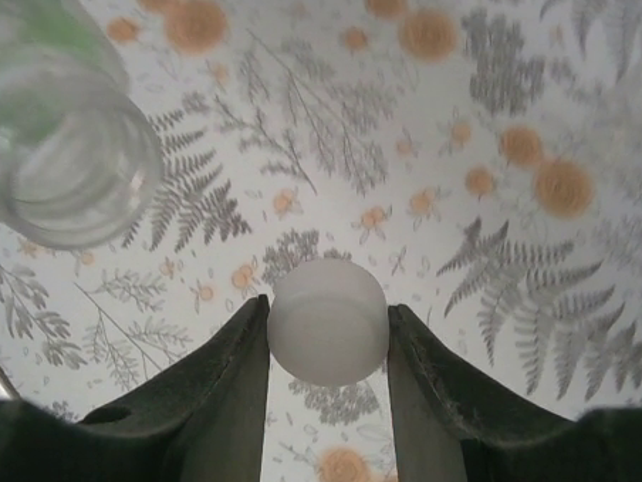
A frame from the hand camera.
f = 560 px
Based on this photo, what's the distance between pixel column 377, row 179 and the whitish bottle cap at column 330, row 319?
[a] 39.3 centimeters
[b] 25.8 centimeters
b
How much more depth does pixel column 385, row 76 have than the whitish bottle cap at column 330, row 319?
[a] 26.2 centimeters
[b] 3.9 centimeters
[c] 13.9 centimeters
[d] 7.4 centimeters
a
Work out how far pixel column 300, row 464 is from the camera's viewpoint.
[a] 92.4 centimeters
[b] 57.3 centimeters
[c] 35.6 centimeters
c
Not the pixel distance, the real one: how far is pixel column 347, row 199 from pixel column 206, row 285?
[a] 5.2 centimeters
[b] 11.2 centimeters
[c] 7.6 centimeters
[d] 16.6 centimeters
b
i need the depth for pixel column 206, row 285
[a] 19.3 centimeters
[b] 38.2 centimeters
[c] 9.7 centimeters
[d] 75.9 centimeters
b
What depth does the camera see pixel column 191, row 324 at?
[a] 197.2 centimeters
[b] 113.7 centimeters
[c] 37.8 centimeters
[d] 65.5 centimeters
c
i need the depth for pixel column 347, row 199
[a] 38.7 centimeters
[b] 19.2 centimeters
a
